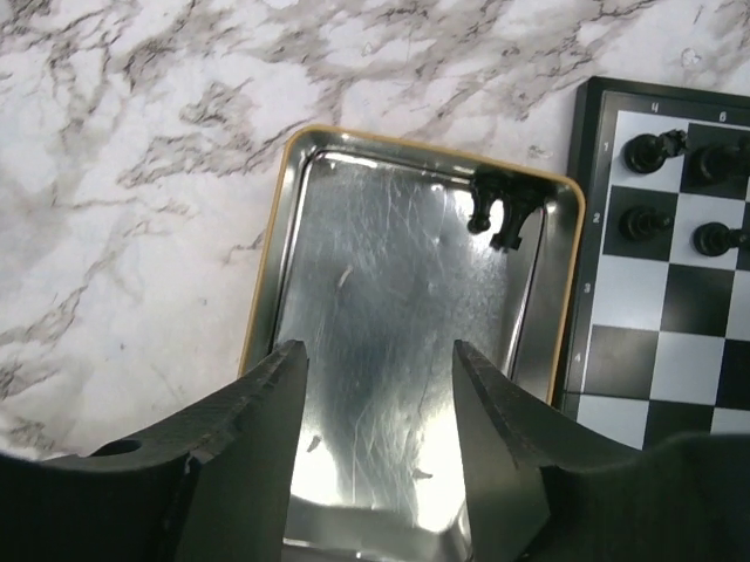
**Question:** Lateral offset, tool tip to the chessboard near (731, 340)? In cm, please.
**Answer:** Probably 16.0 cm right.

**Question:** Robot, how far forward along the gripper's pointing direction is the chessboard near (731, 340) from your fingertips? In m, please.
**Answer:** Around 0.048 m forward.

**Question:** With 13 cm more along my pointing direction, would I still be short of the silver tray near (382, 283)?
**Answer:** No.

